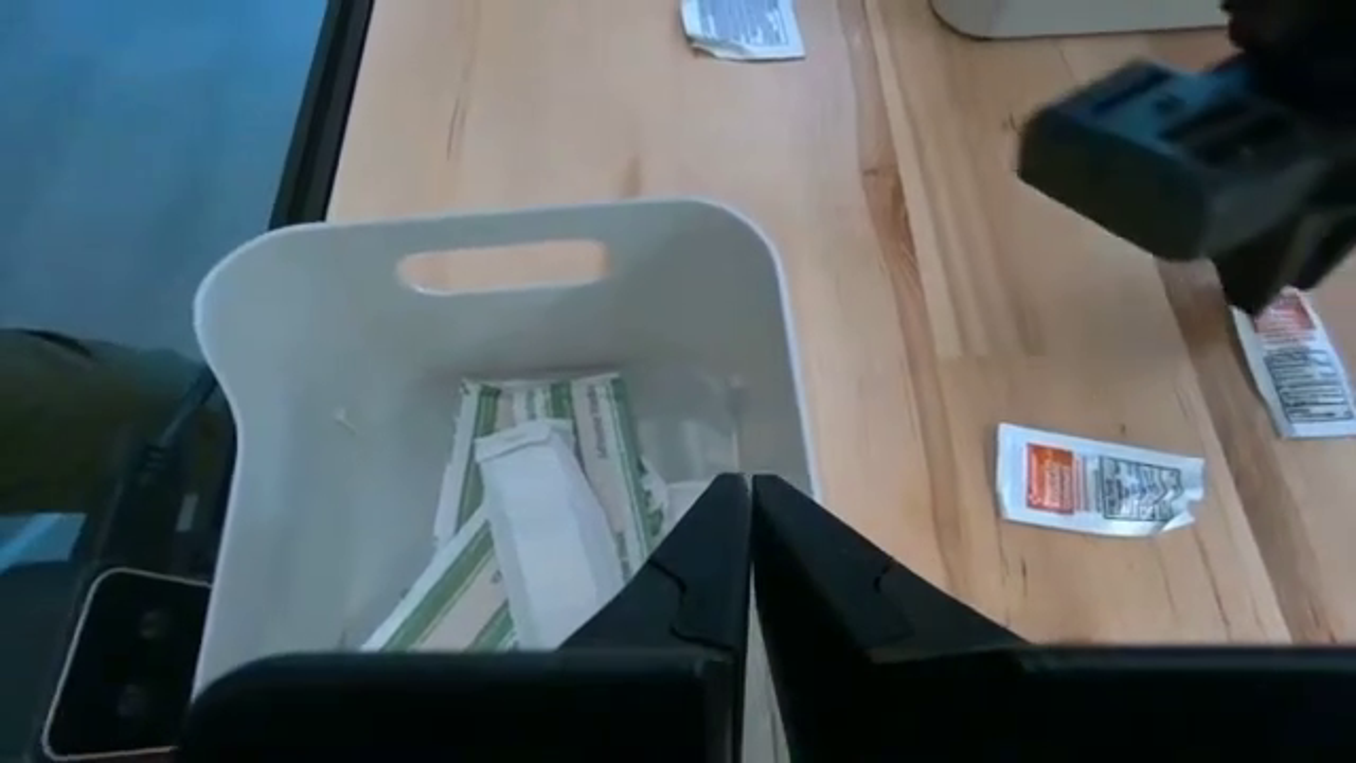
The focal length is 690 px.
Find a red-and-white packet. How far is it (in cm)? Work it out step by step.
Pixel: (1098, 482)
Edges: (993, 470), (1196, 506)
Size in the image = √((1196 − 993)² + (506 − 470)²) = 206 px
Physical size ≈ 6.3 cm
Distance from the camera = focal length × physical size / size in the image = 690 × 6.3 / 206 = 21.1 cm
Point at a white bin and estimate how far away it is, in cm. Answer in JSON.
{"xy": [278, 363], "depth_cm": 18.6}
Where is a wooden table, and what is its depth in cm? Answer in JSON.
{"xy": [594, 107], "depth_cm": 28.9}
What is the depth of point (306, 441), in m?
0.20
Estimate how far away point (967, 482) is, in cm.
22.1
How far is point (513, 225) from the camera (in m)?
0.18
